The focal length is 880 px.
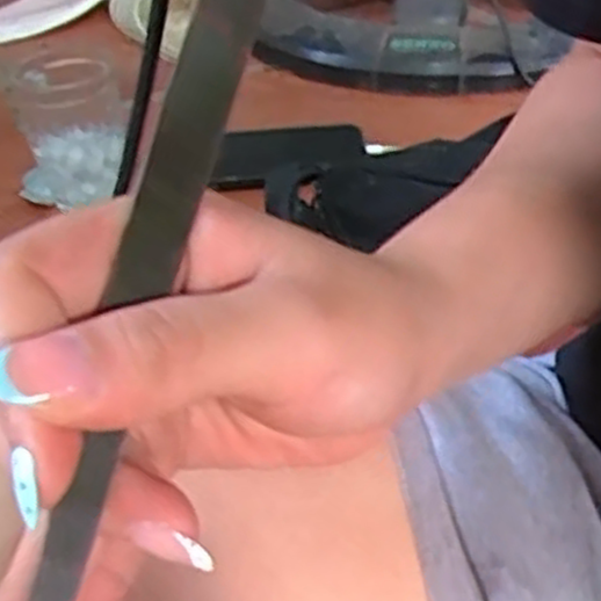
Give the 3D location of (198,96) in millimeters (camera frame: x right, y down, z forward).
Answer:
(-22, -44, 192)

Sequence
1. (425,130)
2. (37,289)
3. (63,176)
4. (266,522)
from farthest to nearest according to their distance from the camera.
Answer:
1. (425,130)
2. (63,176)
3. (266,522)
4. (37,289)

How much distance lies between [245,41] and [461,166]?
478 mm

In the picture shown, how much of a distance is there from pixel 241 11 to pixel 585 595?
0.188 meters

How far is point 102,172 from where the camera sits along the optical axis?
68.4 centimetres

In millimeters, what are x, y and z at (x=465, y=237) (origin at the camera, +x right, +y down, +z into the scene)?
(44, -17, 243)

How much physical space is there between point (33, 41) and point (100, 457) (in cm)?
100.8

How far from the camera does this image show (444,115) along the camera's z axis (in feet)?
2.776

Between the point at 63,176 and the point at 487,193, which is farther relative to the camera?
the point at 63,176

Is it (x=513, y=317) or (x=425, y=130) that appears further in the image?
(x=425, y=130)

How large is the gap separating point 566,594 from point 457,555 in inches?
1.33

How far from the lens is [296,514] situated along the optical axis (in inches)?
9.94

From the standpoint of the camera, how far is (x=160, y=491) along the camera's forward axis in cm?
16.2

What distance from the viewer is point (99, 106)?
0.666 meters

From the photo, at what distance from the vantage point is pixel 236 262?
7.30 inches

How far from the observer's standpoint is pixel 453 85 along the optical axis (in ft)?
2.815

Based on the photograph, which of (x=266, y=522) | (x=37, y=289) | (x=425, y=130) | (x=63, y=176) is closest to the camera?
(x=37, y=289)

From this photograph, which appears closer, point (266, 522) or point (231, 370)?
point (231, 370)

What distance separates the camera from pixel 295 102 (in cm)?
83.6

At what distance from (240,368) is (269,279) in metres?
0.023

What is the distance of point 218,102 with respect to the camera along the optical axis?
193mm

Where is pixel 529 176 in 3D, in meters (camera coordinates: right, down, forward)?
(0.070, -0.038, 0.278)

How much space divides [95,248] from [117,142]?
1.722 feet
